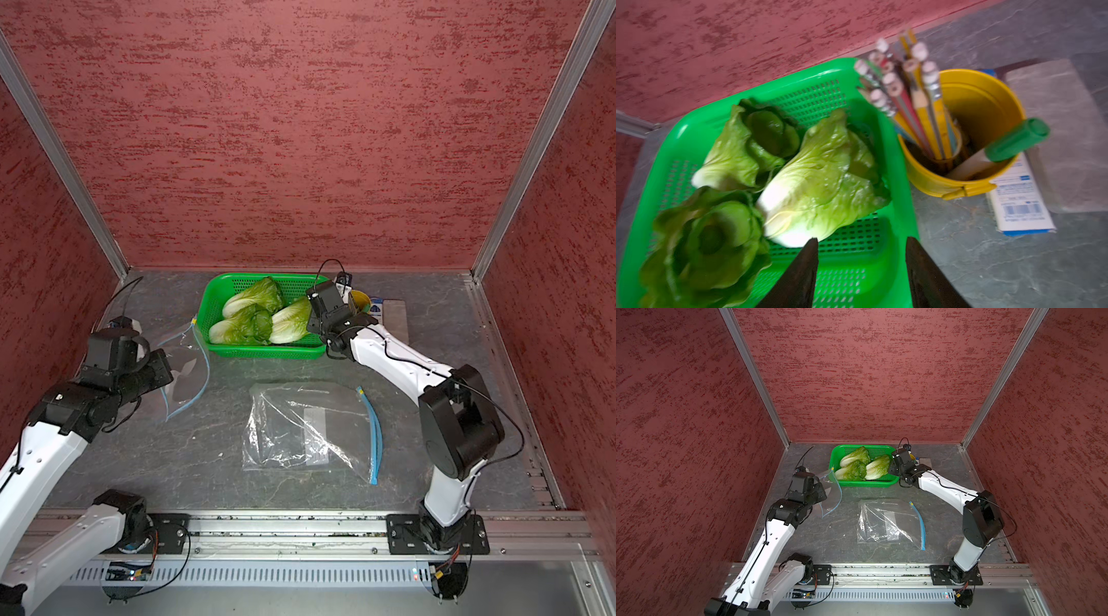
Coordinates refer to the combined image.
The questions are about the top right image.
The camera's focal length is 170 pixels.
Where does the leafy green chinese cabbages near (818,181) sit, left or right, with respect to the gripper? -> Left.
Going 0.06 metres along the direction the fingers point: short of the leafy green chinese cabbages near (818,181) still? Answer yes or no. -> Yes.
